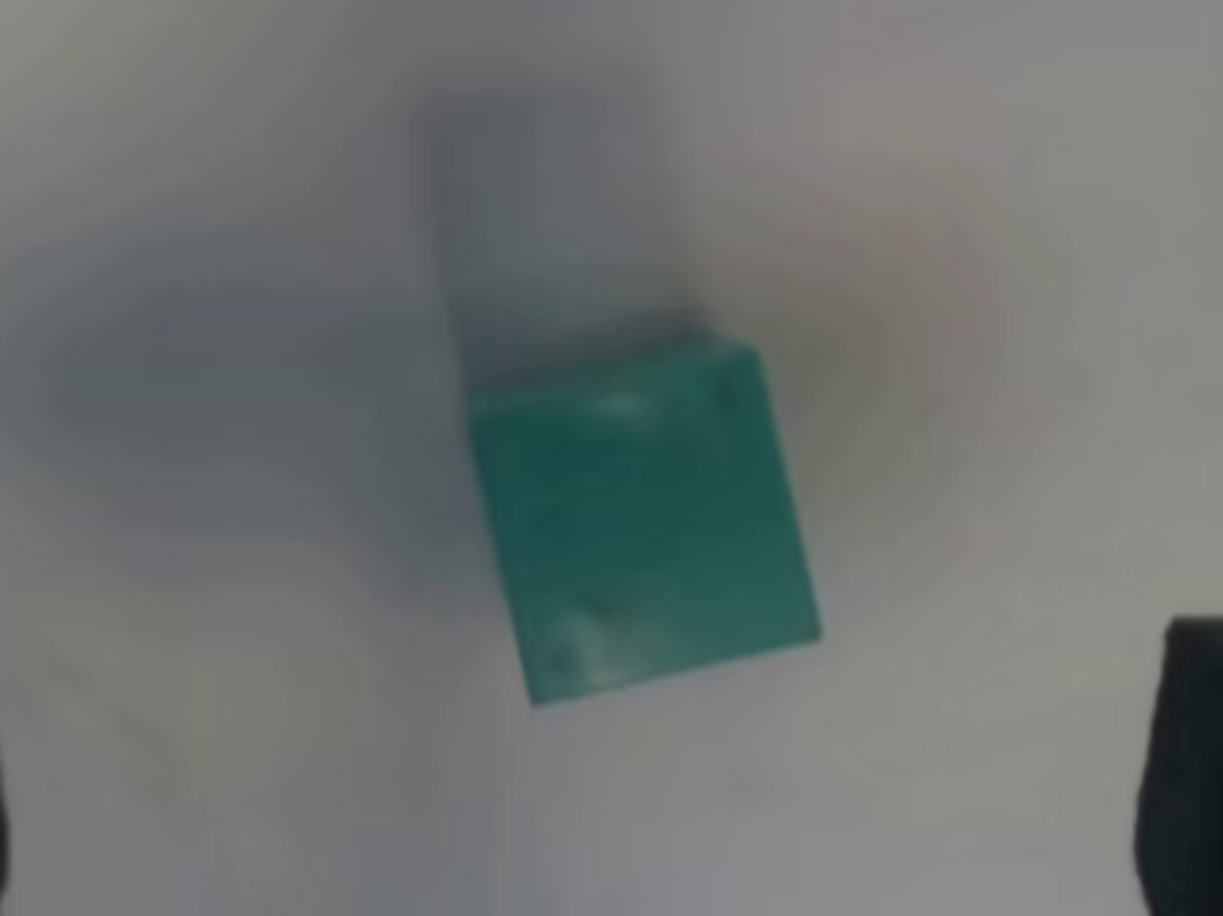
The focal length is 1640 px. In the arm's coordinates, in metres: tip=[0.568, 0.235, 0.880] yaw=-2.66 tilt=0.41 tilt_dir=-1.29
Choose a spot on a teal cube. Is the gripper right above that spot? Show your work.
Teal cube: at (640, 509)
Where the gripper would land: (510, 491)
Gap right in the image ≈ 0.018 m
Gap up in the image ≈ -0.003 m
Image right, in the arm's axes = (cos(yaw), sin(yaw)) = (cos(-2.66), sin(-2.66)) = (-0.886, -0.463)
Image up, in the arm's axes = (-sin(yaw), cos(yaw)) = (0.463, -0.886)
Move = gap right × image right + gap up × image up = 0.018 × (-0.886, -0.463) + (-0.003) × (0.463, -0.886) = (-0.017, -0.006) m
Goal = tip + move = (0.568, 0.235) + (-0.017, -0.006) = (0.551, 0.229) m
Distance to move = √((-0.017)² + (-0.006)²) = 0.018 m
Lined up (within 0.02 m)? 0.018 < 0.02, so yes
